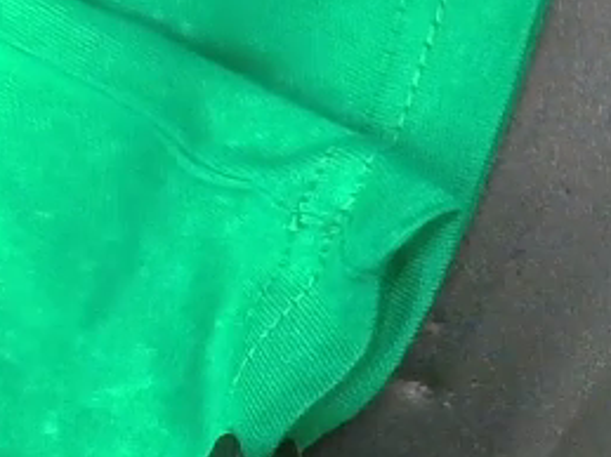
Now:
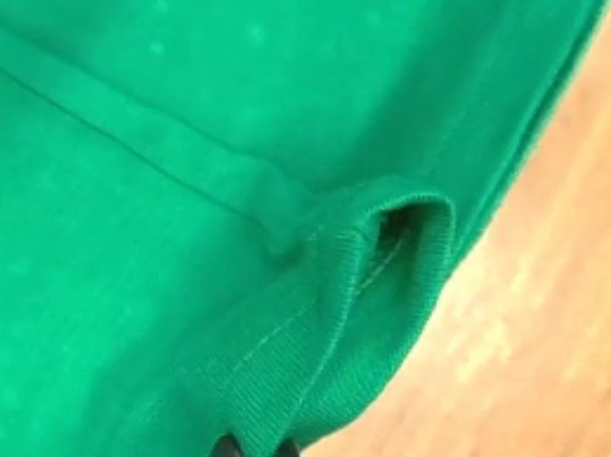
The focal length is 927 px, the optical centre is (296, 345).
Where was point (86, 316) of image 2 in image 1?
out of view
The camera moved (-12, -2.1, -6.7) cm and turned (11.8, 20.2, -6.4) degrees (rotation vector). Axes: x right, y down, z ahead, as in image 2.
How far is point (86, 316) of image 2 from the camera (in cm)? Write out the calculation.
Match in image 1: out of view, so can't triangulate
Estimated depth ≈ 18.1 cm
